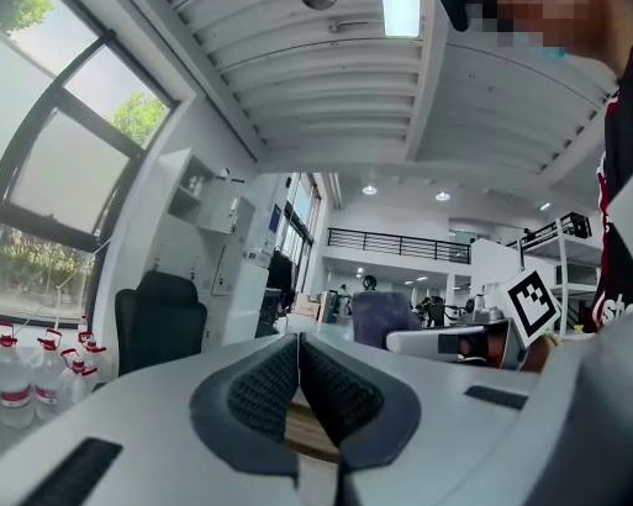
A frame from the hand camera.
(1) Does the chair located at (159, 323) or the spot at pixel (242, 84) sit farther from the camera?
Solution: The spot at pixel (242, 84).
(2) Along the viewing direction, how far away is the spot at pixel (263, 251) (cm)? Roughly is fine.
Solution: 310 centimeters.
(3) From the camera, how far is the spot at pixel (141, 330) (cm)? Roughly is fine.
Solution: 73 centimeters.
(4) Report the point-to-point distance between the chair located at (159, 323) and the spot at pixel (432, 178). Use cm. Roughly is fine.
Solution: 295 centimeters.
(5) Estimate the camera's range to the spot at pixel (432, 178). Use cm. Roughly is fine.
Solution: 206 centimeters.
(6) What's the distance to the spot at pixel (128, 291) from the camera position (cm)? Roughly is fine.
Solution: 72 centimeters.
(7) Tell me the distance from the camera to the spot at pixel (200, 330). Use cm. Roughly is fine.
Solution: 100 centimeters.
